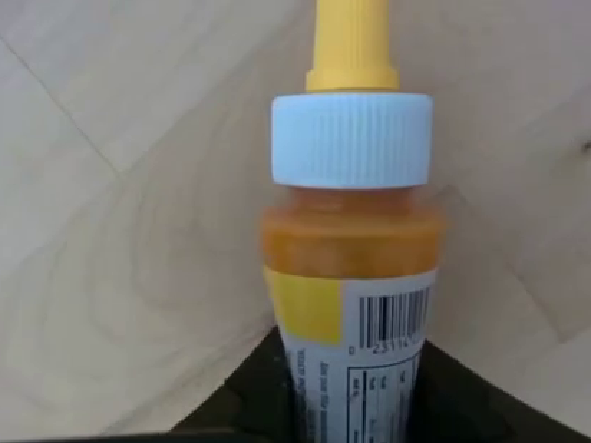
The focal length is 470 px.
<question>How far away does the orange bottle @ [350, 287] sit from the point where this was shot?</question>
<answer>66 mm</answer>
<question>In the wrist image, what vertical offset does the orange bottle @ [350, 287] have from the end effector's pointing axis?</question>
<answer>29 mm up</answer>
